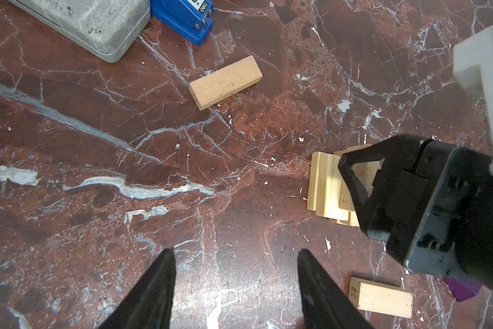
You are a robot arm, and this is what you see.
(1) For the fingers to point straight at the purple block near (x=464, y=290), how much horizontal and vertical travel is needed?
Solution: 28.2cm to the right and 18.2cm down should do it.
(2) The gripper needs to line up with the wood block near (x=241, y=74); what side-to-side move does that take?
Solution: From here, 0.5cm to the right.
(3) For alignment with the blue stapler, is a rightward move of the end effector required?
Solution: no
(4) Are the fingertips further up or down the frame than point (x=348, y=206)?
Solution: The fingertips are further down in the frame.
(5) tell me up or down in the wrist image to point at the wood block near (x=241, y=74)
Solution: Up from the camera's view.
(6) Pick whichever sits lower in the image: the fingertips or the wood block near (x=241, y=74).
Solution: The fingertips are lower in the image.
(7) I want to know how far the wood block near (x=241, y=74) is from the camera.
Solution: Estimated at 22.1cm.
